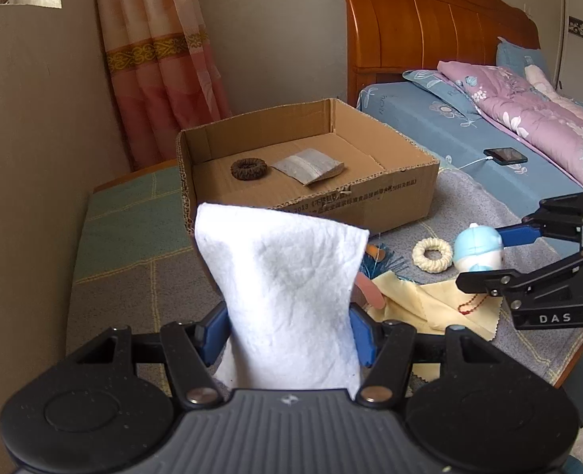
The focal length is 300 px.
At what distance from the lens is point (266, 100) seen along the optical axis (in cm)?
120.5

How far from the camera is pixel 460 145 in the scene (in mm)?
716

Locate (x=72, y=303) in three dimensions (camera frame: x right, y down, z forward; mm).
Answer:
(-242, 73, 257)

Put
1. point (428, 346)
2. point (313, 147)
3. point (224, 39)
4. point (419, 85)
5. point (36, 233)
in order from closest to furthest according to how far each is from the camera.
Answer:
point (428, 346)
point (36, 233)
point (313, 147)
point (224, 39)
point (419, 85)

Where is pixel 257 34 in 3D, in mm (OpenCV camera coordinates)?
(-139, -828, 1004)

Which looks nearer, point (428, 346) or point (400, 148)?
point (428, 346)

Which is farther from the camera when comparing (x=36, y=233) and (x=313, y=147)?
(x=313, y=147)

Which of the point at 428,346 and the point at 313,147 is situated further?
the point at 313,147

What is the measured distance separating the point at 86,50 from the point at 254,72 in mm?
778

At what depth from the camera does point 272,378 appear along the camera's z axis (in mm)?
113

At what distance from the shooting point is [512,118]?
0.721 meters

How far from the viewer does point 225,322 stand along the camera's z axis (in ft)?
0.402

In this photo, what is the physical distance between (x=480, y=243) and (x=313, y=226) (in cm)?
14.3

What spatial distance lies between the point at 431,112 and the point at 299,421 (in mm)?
1064

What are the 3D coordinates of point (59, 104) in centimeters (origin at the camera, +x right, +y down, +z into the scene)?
(-36.8, -21.1, 32.8)

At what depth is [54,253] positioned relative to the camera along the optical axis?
10.59 inches

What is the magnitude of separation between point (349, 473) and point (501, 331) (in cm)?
24.9

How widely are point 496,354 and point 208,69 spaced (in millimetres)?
948

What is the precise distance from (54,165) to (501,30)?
2118 millimetres

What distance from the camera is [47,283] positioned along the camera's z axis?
23.8cm

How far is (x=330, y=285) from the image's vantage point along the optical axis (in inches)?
5.49

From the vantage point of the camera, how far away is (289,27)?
102.5 centimetres

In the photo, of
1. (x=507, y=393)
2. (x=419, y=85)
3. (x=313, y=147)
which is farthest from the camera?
(x=419, y=85)
